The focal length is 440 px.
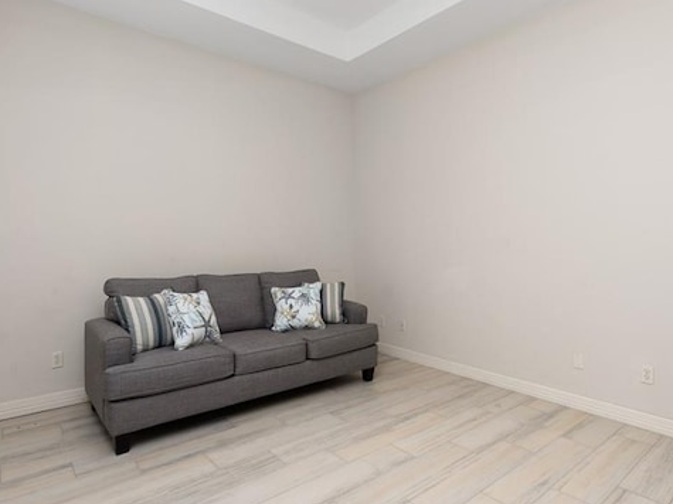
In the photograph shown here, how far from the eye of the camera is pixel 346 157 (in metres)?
4.96

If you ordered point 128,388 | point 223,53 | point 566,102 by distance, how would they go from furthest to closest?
point 223,53 > point 566,102 > point 128,388

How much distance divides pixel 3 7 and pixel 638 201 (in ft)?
14.3

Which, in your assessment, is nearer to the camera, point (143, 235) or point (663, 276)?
point (663, 276)

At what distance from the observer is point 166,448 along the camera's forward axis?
100 inches

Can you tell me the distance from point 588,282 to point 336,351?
73.8 inches

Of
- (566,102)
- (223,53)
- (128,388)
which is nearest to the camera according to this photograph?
(128,388)

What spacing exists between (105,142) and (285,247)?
6.07ft

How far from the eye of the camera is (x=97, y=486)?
84.5 inches

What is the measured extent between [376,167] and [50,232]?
3056 mm

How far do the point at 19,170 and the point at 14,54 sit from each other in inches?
31.1

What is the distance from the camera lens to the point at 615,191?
2.88m

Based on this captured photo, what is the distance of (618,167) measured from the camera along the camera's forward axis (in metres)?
2.86

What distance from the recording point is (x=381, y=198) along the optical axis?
4.68 meters

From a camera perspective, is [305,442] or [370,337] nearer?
[305,442]

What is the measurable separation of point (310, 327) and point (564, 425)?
6.21ft

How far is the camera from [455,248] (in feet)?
12.9

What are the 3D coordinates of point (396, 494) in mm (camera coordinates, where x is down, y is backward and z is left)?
(1146, -2085, -281)

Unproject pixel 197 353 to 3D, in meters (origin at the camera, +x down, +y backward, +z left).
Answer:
(0.65, -2.80, 0.89)

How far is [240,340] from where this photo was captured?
3231 millimetres

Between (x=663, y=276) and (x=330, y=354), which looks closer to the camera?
(x=663, y=276)

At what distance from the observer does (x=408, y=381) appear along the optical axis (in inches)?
147

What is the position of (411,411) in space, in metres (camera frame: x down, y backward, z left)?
(1.12, -3.09, -0.53)
